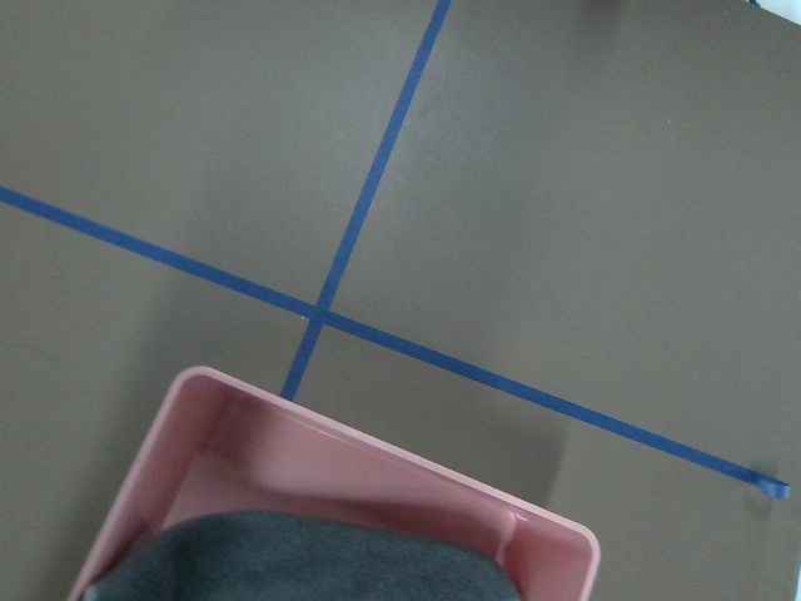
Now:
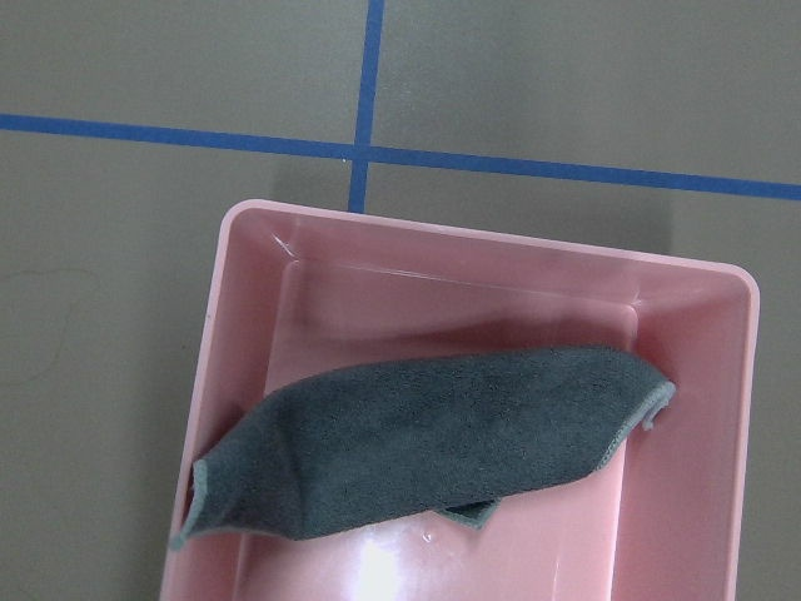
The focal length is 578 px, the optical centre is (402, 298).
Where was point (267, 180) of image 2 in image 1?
[230, 318]
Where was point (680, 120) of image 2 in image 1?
[591, 360]
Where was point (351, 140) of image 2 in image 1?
[314, 301]
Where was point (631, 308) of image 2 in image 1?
[512, 515]
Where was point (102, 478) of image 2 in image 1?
out of view
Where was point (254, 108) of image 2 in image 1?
[238, 253]
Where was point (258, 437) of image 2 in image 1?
[148, 569]
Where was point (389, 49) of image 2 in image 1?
[368, 235]
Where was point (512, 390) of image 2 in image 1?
[389, 567]
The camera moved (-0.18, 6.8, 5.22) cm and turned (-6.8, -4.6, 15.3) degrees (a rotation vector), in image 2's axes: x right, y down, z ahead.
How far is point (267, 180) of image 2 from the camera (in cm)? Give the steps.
In image 1: (230, 318)
Lens distortion: small
Corrected for the turn = (230, 318) rotated by (6.8, 4.6, -15.3) degrees = (281, 288)
Disparity in y = 288 - 180 = 108 px
Pixels from centre = 288 - 298 = -10 px
Depth = (focal length * move down - pixels from centre * move ahead) / disparity = (578 * 6.8 - (-10) * 5.22) / 108 = (3930.4 - (-52.2)) / 108 = 3982.6 / 108 = 36.9 cm
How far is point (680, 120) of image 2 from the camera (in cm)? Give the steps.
In image 1: (591, 360)
Lens distortion: small
Corrected for the turn = (591, 360) rotated by (6.8, 4.6, -15.3) degrees = (644, 233)
Disparity in y = 233 - 120 = 113 px
Pixels from centre = 233 - 298 = -65 px
Depth = (focal length * move down - pixels from centre * move ahead) / disparity = (578 * 6.8 - (-65) * 5.22) / 113 = (3930.4 - (-339.3)) / 113 = 4269.7 / 113 = 37.8 cm
